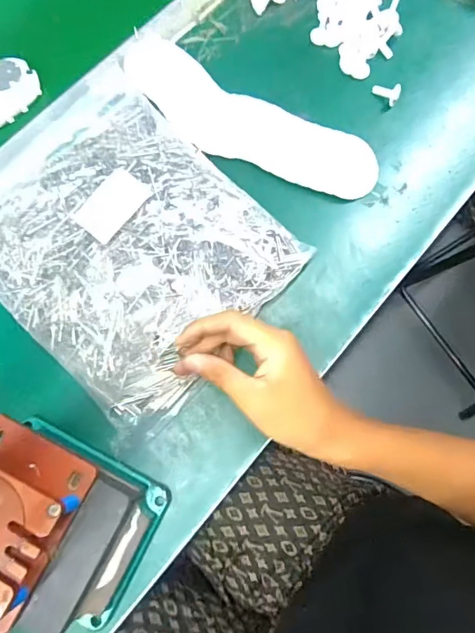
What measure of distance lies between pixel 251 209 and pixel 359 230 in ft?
0.37

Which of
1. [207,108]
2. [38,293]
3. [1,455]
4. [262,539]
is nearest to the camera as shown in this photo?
[1,455]

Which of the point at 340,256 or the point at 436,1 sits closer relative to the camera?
the point at 340,256

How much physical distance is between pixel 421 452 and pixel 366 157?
28.0 centimetres

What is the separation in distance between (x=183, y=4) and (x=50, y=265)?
33.5 cm

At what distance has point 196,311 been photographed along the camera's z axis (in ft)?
1.36

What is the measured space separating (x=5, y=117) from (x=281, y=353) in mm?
378

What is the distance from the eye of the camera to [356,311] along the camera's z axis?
0.43m

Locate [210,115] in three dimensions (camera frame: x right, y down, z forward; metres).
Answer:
(-0.027, -0.204, 0.465)

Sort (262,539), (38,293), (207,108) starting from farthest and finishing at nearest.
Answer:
(262,539), (207,108), (38,293)

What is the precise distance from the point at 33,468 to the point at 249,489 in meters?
0.29

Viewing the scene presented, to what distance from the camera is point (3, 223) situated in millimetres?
421

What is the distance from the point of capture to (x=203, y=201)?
410mm

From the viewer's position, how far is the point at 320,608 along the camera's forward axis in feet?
1.66

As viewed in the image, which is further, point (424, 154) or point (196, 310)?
point (424, 154)

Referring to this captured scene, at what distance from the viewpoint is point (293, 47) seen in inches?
19.39

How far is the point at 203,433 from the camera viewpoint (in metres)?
0.41

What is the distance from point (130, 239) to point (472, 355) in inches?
41.62

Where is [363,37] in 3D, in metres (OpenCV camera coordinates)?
(0.135, -0.301, 0.485)

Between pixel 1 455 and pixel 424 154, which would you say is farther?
pixel 424 154

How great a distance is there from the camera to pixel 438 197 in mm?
457

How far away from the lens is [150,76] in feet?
1.57

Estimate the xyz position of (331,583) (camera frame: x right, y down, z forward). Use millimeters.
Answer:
(100, 283, 514)
